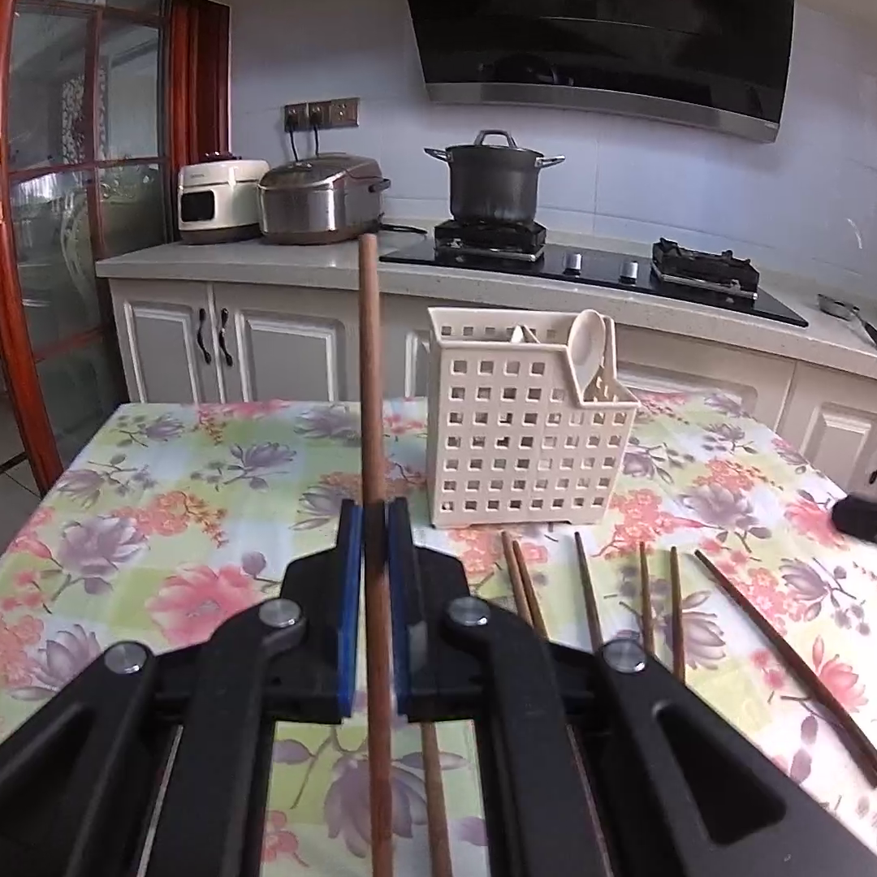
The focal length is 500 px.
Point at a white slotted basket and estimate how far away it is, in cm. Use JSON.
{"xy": [514, 447], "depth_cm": 33.2}
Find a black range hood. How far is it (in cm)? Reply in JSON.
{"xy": [631, 18], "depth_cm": 75.2}
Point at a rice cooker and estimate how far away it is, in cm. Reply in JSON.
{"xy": [216, 194], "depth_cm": 117.4}
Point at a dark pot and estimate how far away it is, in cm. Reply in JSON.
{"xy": [491, 179], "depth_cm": 90.5}
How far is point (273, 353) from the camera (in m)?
1.022
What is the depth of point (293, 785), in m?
0.183
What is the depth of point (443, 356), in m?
0.305
